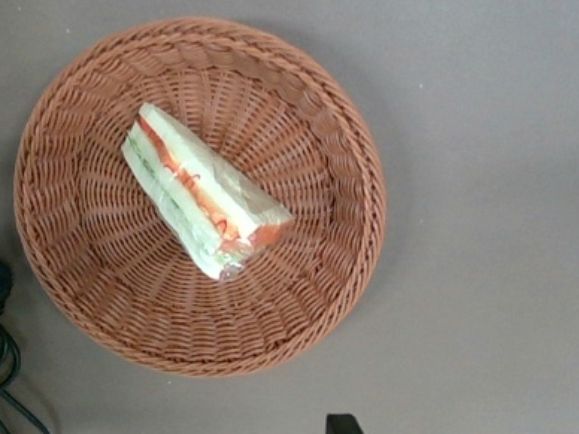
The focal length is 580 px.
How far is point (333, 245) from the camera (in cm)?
48.3
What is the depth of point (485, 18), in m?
0.440
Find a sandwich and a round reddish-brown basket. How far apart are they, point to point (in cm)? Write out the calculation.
Sandwich: at (205, 193), depth ≈ 39.7 cm
Round reddish-brown basket: at (93, 270), depth ≈ 51.1 cm
Offset in the image plane ≈ 12.1 cm
Depth offset = 51.1 - 39.7 = 11.4 cm
Straight-line distance = sqrt(offset in the image plane^2 + depth offset^2) = sqrt(12.1^2 + 11.4^2) = 16.6 cm
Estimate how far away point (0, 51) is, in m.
0.476
